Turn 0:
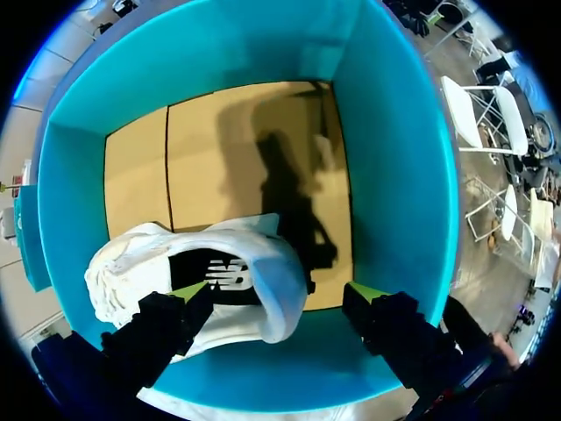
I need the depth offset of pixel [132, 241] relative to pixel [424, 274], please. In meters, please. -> Roughly 0.063 m.
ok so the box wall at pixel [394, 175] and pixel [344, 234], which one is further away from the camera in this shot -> Pixel [344, 234].
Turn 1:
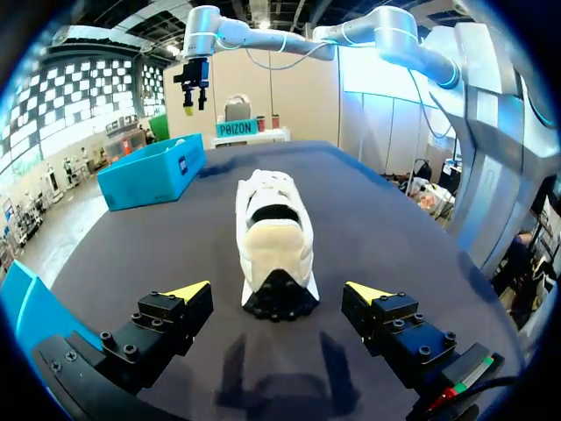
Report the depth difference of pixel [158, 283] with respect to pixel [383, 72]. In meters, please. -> Roughly -0.991 m.
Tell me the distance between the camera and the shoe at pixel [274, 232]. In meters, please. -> Roughly 0.147 m.
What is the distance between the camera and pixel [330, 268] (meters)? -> Roughly 0.255 m.
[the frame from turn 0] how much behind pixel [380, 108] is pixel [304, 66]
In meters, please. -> Roughly 0.052 m.
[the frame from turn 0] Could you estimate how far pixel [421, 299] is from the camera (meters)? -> Roughly 0.079 m.
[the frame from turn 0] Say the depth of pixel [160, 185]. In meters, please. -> Roughly 0.196 m.
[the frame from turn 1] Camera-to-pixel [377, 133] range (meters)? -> Roughly 2.043 m.
